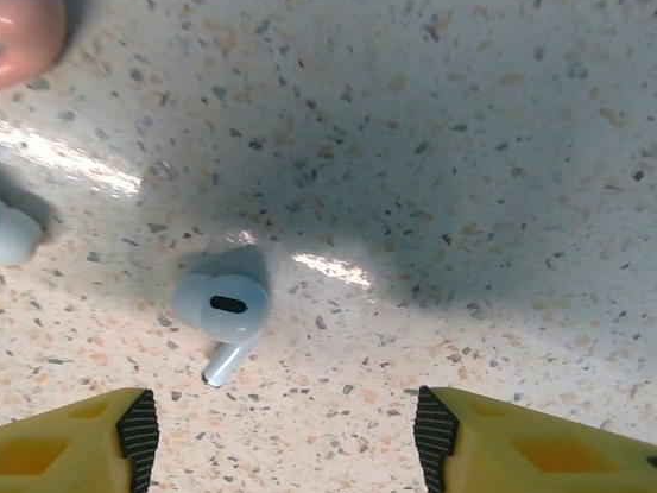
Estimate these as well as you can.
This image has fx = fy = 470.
- How far across, left or right, is the salmon-red earbud at <4, 13> from the jaws (inches)? Tell me briefly.
- From here, 1.8 inches left.
- How far across, left or right, is the white earbud at <220, 308> from the jaws (inches)? Tell me briefly.
- From here, 0.6 inches left.
- What is the depth gap between the gripper fingertips and the white earbud at <220, 308>, along the approach direction only (inches)? Tell me briefly.
- Looks like 0.6 inches.
